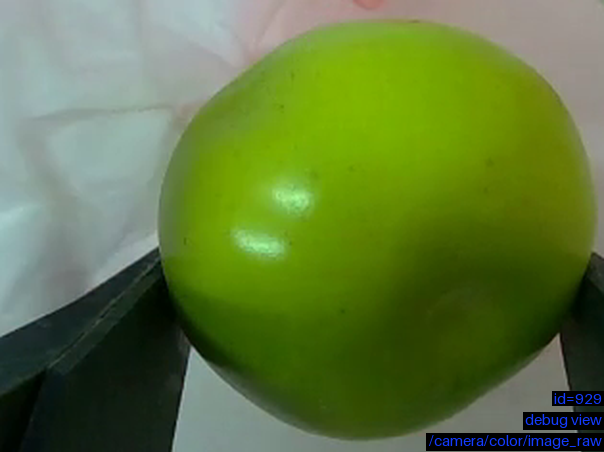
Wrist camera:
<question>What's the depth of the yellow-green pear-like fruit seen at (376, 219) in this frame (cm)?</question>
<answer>About 11 centimetres</answer>
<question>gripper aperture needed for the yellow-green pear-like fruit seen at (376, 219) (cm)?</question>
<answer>About 7 centimetres</answer>
